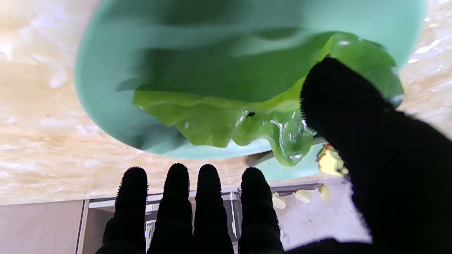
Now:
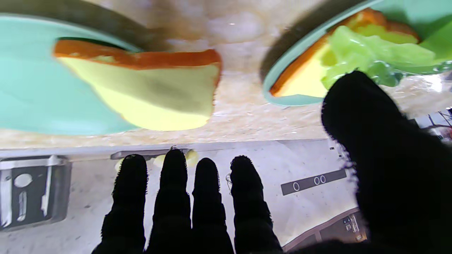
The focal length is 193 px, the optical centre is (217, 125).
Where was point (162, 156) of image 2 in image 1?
[301, 190]
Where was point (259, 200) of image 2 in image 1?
on the gripper
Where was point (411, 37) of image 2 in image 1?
out of view
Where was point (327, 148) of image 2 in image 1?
out of view
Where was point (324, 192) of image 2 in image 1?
out of view
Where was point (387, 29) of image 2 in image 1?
out of view
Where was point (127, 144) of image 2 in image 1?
[277, 181]
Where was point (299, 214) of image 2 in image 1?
out of view
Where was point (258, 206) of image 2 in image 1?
on the gripper
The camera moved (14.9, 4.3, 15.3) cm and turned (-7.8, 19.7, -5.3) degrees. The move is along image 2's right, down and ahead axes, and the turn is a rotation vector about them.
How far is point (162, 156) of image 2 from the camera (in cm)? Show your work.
In image 1: (301, 190)
Lens distortion: small
With the camera's turn undone = (301, 190) rotated by (7.8, -19.7, 5.3) degrees = (224, 162)
Shift in x = 224 − 162 = 62 px
Pixels from centre = 224 − 217 = 7 px
Depth = (focal length × move right − pixels from centre × move ahead) ÷ shift = (193 × 14.9 − 7 × 15.3) ÷ 62 = (2875.7 − 107.1) ÷ 62 = 2768.6 ÷ 62 = 44.7 cm
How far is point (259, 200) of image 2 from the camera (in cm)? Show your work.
In image 1: it moves with the camera, so can't triangulate
Depth by eye ≈ 10.5 cm
